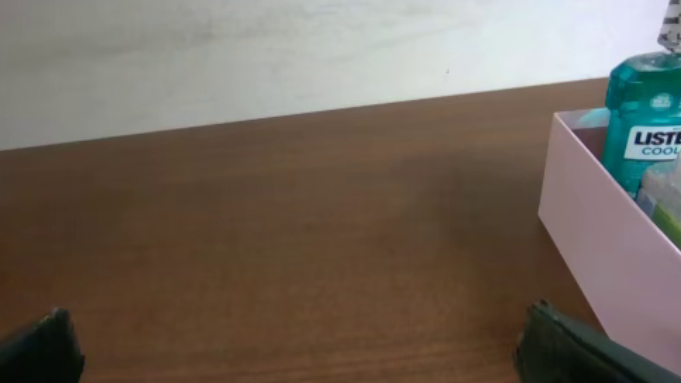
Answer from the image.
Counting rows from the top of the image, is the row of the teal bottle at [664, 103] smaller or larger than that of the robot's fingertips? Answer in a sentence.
The row number is smaller for the teal bottle at [664, 103].
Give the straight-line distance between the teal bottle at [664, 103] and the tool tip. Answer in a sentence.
It's 11.7 inches.
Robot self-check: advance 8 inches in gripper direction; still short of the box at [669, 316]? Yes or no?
No
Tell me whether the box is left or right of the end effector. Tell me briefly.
Right, no doubt.
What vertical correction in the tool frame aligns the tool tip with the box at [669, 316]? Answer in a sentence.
It's 3.3 inches down.
